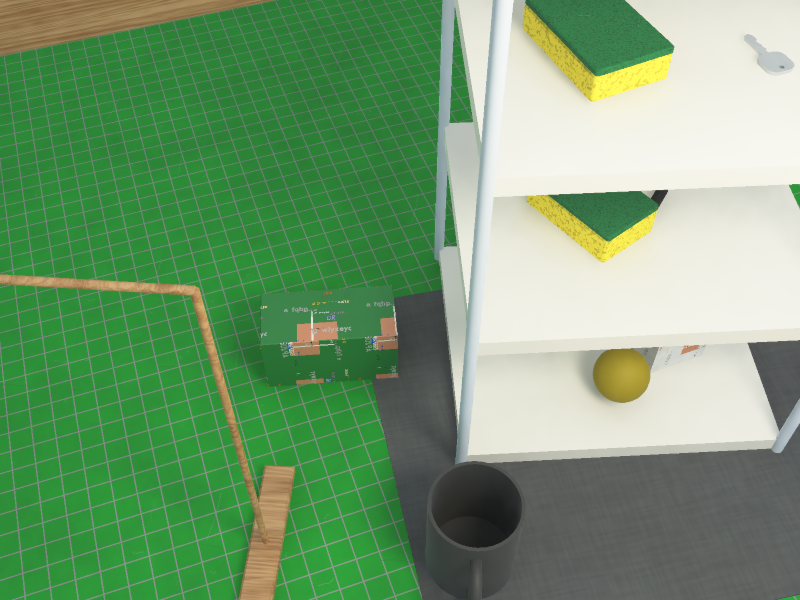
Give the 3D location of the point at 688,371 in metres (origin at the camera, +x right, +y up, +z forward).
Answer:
(0.302, -0.075, 0.966)

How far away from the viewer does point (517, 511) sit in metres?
0.80

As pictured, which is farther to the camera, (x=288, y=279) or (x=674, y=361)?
(x=288, y=279)

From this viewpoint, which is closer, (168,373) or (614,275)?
(614,275)

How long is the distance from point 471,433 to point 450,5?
40.9 cm

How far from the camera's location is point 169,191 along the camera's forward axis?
1.17 m

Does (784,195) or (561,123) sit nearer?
(561,123)

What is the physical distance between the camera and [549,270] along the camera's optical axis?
2.655 feet

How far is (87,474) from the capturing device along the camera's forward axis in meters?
0.92

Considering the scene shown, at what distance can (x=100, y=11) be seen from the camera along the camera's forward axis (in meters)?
2.93

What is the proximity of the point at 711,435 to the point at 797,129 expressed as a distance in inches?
14.75

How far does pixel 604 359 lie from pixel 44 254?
2.181 ft

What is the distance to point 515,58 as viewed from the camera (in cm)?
69.7

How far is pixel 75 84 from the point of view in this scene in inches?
51.34

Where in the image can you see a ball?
[621,375]

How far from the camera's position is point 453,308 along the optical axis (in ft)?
3.35

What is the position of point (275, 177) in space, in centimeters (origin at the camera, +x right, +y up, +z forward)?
(-16.0, 15.7, 118.2)

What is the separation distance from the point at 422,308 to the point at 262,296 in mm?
189

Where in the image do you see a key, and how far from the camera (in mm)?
(770, 59), 689 mm
